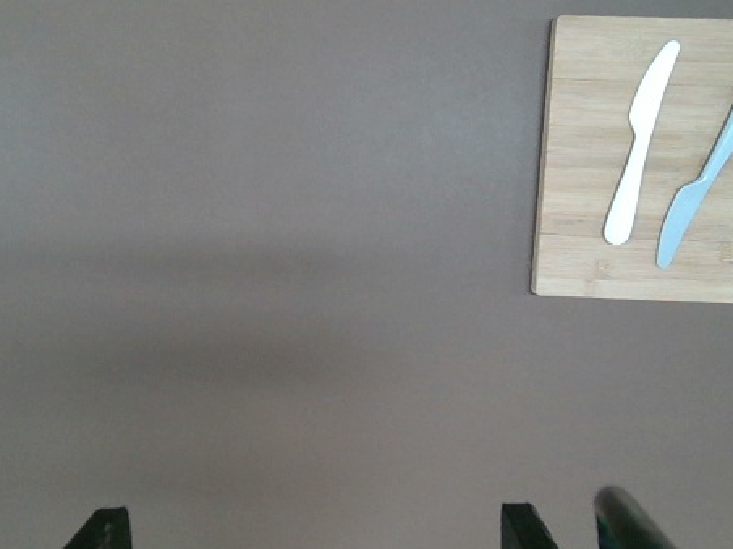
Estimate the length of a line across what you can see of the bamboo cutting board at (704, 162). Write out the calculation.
Real span ≈ 23.8 cm
Opposite edges: (700, 299), (710, 19)
Span in pixels = √((710 - 700)² + (299 - 19)²) = 280 px
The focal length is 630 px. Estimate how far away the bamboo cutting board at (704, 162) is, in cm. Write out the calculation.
Depth = focal length · real span / span in pixels = 630 · 23.8 / 280 = 53.5 cm
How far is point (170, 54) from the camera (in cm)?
54.4
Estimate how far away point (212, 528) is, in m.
0.612
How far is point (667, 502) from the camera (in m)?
0.597
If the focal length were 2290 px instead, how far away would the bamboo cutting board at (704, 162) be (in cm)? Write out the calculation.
Depth = focal length · real span / span in pixels = 2290 · 23.8 / 280 = 194.7 cm
